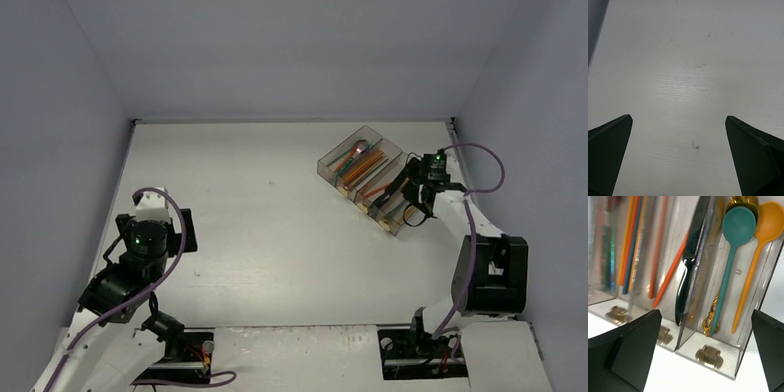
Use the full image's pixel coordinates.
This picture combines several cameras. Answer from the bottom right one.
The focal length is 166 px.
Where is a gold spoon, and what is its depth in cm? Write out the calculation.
Pixel: (740, 198)
Edges: (730, 199), (759, 206)
Size in pixels = √((759 − 730)² + (206 − 199)²) = 30 px
Real size ≈ 3.4 cm
Distance from the camera = focal length × real size ÷ size in pixels = 166 × 3.4 ÷ 30 = 18.8 cm
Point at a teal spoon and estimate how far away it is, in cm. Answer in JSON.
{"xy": [734, 248], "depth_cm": 21.2}
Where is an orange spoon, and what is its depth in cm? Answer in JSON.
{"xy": [770, 223], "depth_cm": 18.9}
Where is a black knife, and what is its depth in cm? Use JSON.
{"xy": [686, 274], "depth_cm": 24.3}
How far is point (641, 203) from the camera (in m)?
0.25
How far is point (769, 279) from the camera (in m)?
0.21
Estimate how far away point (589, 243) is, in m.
0.29
